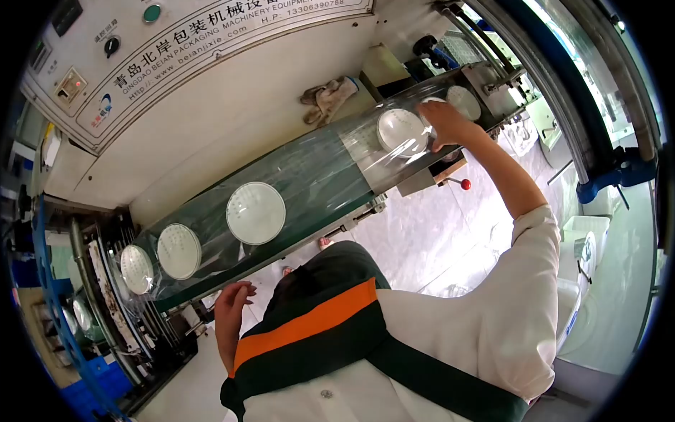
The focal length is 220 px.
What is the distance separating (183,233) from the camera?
36.6 cm

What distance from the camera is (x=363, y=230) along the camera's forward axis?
4.425 feet

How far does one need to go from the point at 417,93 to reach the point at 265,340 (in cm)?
57.8

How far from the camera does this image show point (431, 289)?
131.0 cm

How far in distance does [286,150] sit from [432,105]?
328 millimetres

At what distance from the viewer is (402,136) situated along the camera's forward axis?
45.5 centimetres

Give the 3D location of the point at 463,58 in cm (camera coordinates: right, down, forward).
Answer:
(110.2, -130.4, 133.2)

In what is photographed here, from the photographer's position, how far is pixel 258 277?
1.24 metres

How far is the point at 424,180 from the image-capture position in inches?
21.71

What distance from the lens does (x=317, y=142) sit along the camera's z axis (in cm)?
44.2

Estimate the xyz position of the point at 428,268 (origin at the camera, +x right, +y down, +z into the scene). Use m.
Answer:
(0.605, 0.392, 1.347)

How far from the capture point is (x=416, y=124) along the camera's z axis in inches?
17.55

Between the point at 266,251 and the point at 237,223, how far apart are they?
0.253ft

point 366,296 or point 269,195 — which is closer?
point 366,296

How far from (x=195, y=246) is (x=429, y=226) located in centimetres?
135.6

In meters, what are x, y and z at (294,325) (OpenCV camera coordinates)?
(-0.053, 0.143, 0.244)

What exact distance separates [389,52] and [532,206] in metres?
0.60

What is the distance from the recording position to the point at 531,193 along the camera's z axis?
9.97 inches

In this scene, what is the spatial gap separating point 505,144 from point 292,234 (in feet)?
4.62
